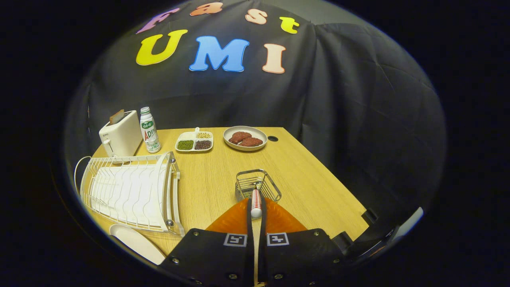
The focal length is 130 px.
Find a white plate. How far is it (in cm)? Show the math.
Position in the image: (257, 134)
Opposite edges: (223, 138), (267, 138)
Span in the image = 267 − 223 = 44 px
True span ≈ 19.5 cm
Depth = focal length × true span / span in the image = 130 × 19.5 / 44 = 57.6 cm
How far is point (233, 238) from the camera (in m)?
0.061
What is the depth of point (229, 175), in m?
0.384
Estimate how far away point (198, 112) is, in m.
0.735
